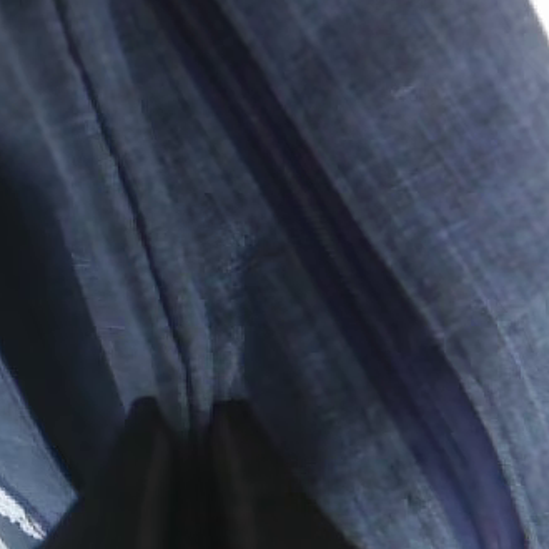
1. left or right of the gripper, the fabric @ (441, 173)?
Confirmed: right.
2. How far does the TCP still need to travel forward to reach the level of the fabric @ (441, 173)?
0.007 m along the approach axis.
